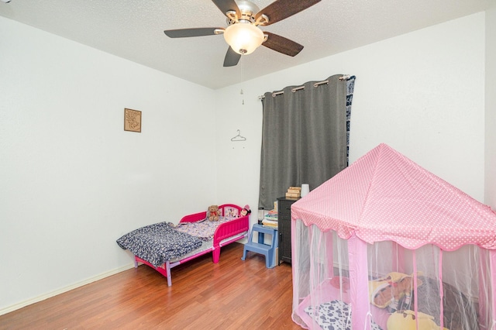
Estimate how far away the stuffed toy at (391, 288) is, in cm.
164.3
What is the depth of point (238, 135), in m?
4.16
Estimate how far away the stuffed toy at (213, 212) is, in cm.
410.5
